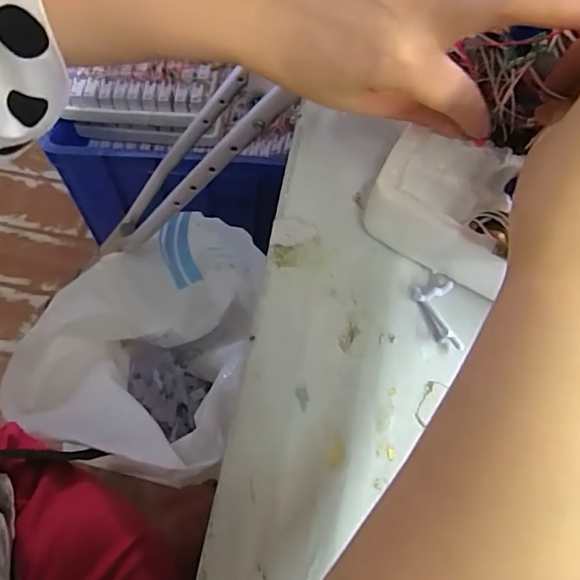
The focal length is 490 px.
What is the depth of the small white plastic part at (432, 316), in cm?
26.2
